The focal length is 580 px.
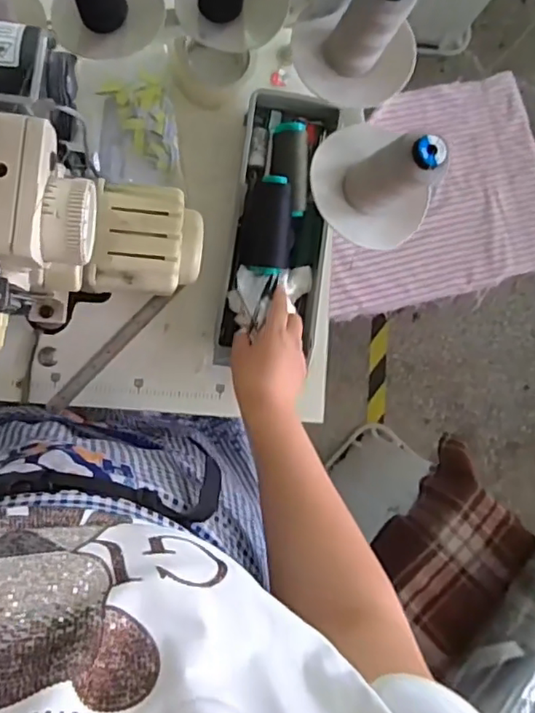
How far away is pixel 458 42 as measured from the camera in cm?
155.0

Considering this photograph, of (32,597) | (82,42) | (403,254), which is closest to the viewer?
(32,597)

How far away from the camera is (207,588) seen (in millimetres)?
295

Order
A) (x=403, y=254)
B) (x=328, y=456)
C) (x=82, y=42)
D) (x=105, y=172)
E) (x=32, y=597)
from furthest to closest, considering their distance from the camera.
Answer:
1. (x=328, y=456)
2. (x=403, y=254)
3. (x=105, y=172)
4. (x=82, y=42)
5. (x=32, y=597)

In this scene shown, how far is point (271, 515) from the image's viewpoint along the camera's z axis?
526 mm

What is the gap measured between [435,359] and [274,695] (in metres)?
1.387

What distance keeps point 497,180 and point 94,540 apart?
3.673ft

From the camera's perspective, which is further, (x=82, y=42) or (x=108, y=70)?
(x=108, y=70)

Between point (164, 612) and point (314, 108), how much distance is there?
23.60 inches

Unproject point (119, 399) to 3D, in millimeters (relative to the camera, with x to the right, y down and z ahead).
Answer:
(-181, 49, 694)

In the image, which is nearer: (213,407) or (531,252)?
(213,407)

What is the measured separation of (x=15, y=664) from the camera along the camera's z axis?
238 mm

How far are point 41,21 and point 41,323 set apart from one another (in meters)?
0.342

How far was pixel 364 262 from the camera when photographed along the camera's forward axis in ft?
3.662

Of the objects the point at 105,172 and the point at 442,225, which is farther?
the point at 442,225

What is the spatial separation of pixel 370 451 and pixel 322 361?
82.5cm

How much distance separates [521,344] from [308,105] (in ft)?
3.837

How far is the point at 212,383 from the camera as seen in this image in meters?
0.719

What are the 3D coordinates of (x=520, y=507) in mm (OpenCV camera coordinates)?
(636, 375, 1629)

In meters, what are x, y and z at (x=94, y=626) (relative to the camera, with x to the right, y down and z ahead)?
(-0.075, 0.114, 0.255)

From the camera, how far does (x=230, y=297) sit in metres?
0.696

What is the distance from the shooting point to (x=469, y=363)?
160.8 centimetres

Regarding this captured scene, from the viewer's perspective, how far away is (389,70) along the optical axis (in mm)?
549
